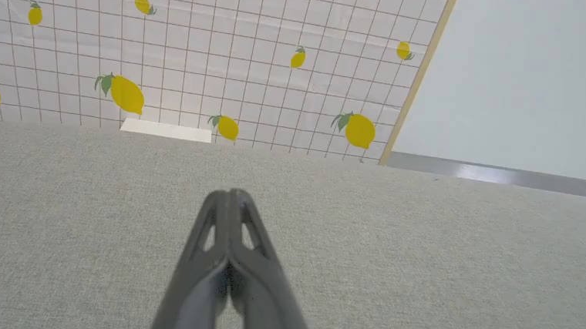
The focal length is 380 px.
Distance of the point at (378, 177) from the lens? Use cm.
around 46.1 cm

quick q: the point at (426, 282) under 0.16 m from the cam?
no

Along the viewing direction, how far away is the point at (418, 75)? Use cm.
around 97.7 cm

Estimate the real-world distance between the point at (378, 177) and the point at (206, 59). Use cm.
around 56.5 cm

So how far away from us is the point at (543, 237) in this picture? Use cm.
around 42.4 cm

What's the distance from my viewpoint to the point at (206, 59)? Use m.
around 0.865 m

